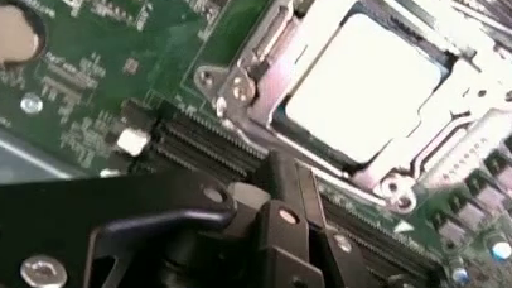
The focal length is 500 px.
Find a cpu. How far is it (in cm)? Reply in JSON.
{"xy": [363, 87], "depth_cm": 17.2}
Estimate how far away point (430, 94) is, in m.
0.173
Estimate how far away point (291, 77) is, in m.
0.172
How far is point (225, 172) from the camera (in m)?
0.201
